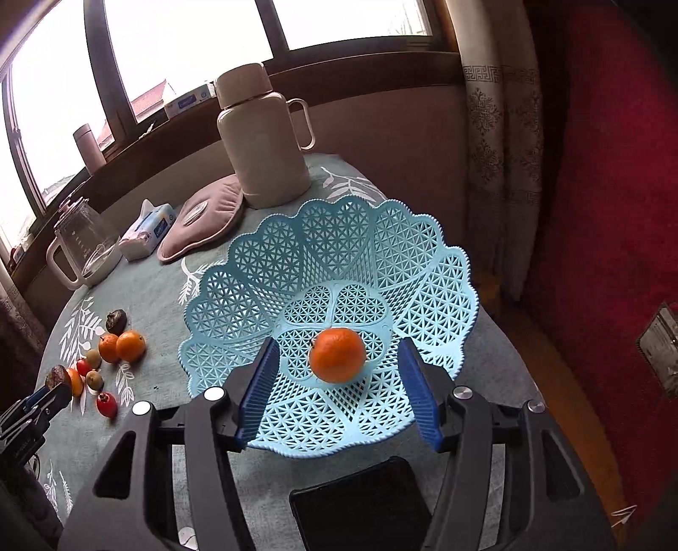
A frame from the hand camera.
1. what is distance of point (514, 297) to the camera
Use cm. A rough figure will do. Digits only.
87
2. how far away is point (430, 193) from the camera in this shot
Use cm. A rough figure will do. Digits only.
81
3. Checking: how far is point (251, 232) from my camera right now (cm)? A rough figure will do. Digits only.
36
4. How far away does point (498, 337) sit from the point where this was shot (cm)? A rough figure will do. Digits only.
17
